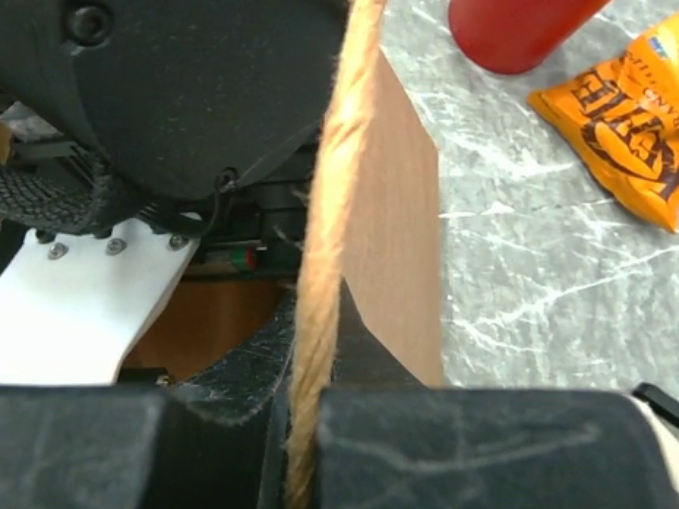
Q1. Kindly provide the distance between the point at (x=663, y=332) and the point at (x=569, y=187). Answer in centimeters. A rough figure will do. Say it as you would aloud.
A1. fifteen centimetres

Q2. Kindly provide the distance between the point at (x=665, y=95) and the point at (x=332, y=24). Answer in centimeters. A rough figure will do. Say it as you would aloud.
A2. forty-nine centimetres

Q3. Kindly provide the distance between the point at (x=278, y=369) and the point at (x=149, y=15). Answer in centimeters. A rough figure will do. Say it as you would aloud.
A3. five centimetres

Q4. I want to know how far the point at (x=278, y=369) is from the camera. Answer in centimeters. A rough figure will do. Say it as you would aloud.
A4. nine centimetres

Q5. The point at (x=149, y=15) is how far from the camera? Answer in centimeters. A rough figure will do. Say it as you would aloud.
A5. seven centimetres

